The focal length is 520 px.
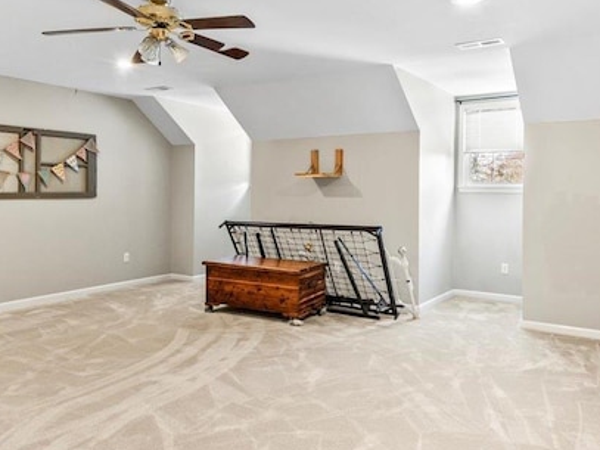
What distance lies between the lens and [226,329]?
5127 millimetres

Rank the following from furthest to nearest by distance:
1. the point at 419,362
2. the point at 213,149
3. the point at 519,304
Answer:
the point at 213,149 > the point at 519,304 > the point at 419,362

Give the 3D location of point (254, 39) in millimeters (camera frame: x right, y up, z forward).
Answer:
(-376, 1536, 4212)

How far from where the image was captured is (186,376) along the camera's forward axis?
387 cm

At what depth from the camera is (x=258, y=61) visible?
4.93m

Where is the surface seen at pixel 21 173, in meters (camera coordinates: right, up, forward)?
(-3.19, 0.60, 6.03)

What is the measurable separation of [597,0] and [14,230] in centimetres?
607

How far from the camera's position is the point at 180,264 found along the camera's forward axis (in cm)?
790

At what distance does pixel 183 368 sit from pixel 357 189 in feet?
9.88

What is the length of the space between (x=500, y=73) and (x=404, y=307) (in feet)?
8.92

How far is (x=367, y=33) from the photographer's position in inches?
158

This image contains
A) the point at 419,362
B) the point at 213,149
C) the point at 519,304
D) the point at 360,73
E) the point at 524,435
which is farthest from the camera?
the point at 213,149

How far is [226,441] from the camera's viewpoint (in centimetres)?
290

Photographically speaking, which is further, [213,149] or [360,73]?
[213,149]

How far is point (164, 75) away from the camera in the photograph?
18.8 ft

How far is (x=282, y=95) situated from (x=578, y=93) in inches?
122

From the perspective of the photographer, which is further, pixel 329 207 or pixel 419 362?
pixel 329 207

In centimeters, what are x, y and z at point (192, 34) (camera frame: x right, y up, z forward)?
(-71, 126, 340)

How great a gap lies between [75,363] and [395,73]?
3860mm

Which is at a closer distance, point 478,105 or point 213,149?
point 478,105

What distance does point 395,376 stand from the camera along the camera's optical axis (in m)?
3.86

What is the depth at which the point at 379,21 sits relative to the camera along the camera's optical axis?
3.71m

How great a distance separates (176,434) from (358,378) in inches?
54.9
